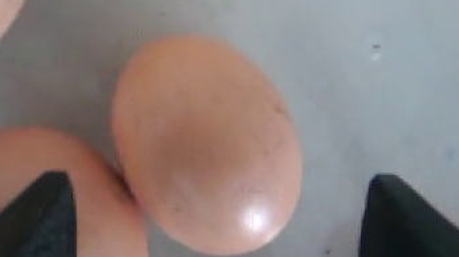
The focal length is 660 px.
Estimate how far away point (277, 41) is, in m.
0.193
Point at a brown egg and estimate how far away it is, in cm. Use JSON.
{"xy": [207, 144], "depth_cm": 13.8}
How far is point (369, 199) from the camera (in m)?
0.116
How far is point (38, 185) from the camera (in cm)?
10.9
